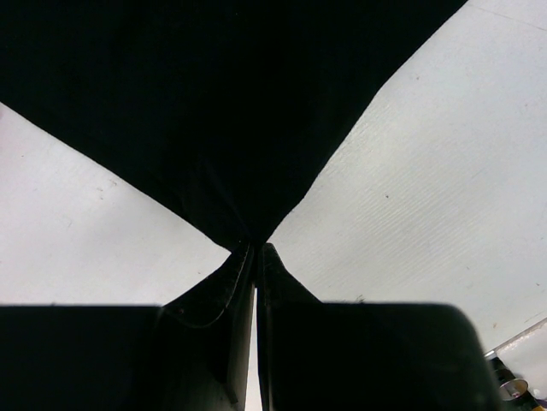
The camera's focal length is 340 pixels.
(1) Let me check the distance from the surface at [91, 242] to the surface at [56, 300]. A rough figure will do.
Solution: Measured in 3D, the distance from the surface at [91, 242] to the surface at [56, 300] is 0.06 meters.
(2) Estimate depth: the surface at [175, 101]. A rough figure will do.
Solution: From where the picture was taken, the surface at [175, 101] is about 0.18 meters away.
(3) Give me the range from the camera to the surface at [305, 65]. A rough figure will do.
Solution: Seen from the camera, the surface at [305, 65] lies at a depth of 0.17 meters.
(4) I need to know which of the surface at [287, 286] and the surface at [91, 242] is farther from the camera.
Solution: Depth comparison of the surface at [287, 286] and the surface at [91, 242]: the farther is the surface at [91, 242].
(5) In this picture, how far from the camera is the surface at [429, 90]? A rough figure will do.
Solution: Measured from the camera, the surface at [429, 90] is 0.19 meters away.
